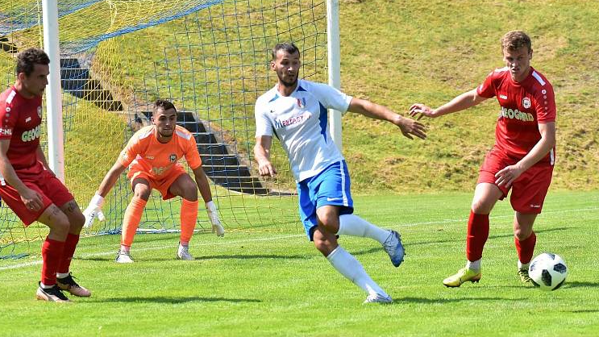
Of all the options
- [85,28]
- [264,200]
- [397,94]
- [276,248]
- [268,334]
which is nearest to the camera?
[268,334]

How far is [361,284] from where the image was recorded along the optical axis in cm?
1601

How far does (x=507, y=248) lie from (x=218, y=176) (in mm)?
23179

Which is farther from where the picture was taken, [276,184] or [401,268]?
[276,184]

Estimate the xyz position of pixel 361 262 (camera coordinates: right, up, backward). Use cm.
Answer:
(66, -99, -2233)

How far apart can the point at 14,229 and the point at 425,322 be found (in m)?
20.2

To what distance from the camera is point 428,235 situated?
28872mm

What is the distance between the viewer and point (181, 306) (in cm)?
1630

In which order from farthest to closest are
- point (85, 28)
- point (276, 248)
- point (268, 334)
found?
1. point (85, 28)
2. point (276, 248)
3. point (268, 334)

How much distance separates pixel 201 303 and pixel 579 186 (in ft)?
147

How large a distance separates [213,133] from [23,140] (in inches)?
1232

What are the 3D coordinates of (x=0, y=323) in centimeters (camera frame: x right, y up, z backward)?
(-210, -109, -1483)

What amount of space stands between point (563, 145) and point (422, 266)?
151 feet

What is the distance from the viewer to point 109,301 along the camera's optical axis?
17047 millimetres

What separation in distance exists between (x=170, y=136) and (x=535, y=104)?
771 cm

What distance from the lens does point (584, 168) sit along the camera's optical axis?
63711 millimetres

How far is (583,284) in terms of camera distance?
59.5ft

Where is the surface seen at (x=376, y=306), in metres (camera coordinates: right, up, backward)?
(0.57, -1.02, -15.62)

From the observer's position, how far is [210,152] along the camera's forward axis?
5185 centimetres

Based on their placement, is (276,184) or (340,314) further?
(276,184)

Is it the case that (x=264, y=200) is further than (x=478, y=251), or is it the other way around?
(x=264, y=200)

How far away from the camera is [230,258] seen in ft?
78.3

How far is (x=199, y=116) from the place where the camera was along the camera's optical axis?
56.1 metres
